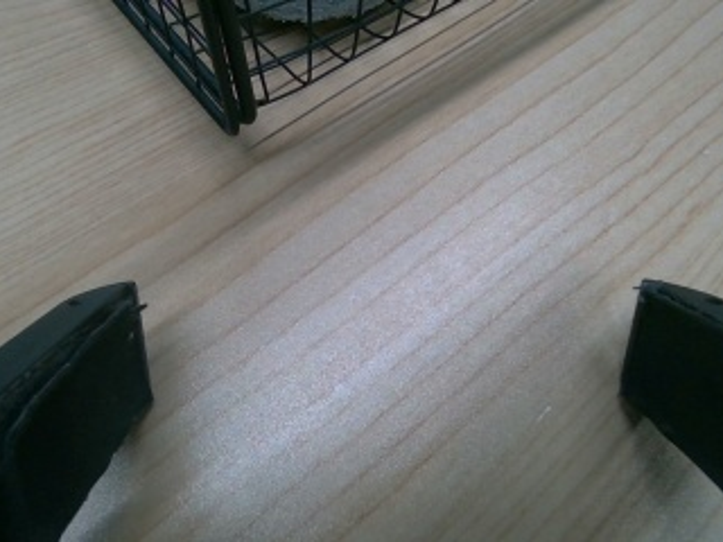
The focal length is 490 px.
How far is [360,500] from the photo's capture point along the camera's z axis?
3.47 inches

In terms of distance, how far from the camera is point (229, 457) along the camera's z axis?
0.296ft

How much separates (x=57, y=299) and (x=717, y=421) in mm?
121

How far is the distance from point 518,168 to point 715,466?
72mm

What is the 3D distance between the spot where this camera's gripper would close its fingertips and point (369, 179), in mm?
30

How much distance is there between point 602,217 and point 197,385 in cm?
9.7

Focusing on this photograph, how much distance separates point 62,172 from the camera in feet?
0.38

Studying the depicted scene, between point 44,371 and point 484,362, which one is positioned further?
point 484,362

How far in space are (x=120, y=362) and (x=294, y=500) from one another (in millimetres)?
40

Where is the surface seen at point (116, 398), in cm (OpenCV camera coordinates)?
(-3.8, 2.0, 7.3)

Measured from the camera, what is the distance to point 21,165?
4.56 inches

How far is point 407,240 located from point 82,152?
8.4 cm

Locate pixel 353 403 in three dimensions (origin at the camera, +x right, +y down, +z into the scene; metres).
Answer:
(-0.002, 0.026, 0.096)

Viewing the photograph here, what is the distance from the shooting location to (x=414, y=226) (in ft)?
0.37

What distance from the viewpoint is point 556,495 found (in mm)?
90

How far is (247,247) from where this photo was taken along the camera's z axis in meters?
0.11

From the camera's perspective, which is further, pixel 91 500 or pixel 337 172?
pixel 337 172

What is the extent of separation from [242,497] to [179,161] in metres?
0.08

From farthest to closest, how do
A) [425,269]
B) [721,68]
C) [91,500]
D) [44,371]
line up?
1. [721,68]
2. [425,269]
3. [91,500]
4. [44,371]

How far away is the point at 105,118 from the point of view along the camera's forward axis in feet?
0.40

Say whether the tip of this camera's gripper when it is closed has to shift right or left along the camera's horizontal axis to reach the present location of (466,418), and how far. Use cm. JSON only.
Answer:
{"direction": "right", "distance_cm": 1.7}

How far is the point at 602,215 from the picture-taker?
4.57 inches

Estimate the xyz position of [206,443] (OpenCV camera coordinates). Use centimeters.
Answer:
(-2.9, 3.3, 9.1)

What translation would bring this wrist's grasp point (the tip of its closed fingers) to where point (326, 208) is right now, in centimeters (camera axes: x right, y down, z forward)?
(-1.1, -2.2, 0.0)

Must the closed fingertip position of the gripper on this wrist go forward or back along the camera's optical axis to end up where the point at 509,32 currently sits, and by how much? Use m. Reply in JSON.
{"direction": "forward", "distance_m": 0.027}

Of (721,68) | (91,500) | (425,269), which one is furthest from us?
(721,68)

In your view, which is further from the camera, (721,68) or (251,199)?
(721,68)
